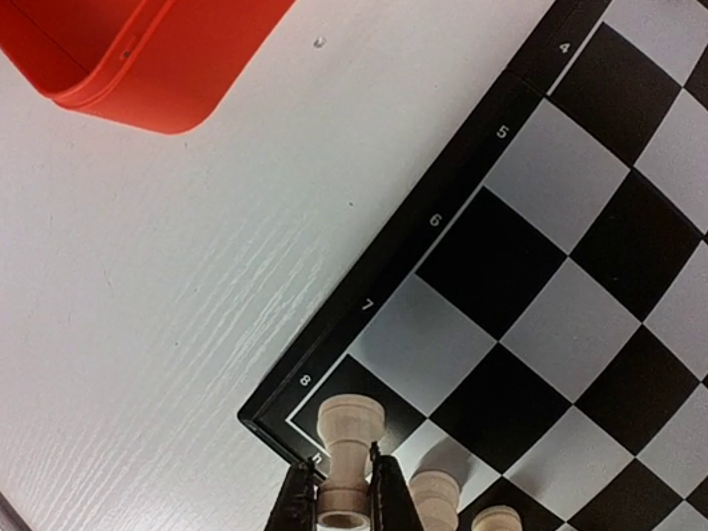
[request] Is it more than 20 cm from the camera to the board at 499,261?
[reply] no
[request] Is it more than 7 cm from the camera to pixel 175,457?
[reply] yes
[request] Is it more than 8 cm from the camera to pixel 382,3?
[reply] yes
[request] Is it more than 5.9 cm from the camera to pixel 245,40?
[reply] yes
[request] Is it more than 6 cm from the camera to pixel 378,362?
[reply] yes
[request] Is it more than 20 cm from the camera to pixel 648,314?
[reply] no
